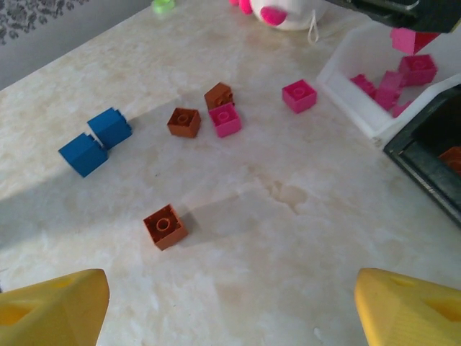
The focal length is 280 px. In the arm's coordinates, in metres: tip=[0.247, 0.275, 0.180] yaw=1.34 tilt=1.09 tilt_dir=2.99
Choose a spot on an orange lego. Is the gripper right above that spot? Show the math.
Orange lego: pixel (164, 226)
Spot straight below the gripper: (265, 340)
Error right in the image ~ -0.092 m
Error up in the image ~ 0.102 m
Image right, in the arm's axes = (cos(yaw), sin(yaw)) = (cos(1.34), sin(1.34)) = (0.229, 0.973)
Image up, in the arm's axes = (-sin(yaw), cos(yaw)) = (-0.973, 0.229)
Move = error right * image right + error up * image up = -0.092 * (0.229, 0.973) + 0.102 * (-0.973, 0.229) = (-0.120, -0.066) m
New position = tip + move = (0.247, 0.275) + (-0.120, -0.066) = (0.127, 0.209) m
Length of the move = sqrt((-0.120)**2 + (-0.066)**2) = 0.137 m
Lined up (within 0.02 m)? 0.137 >= 0.02, so no
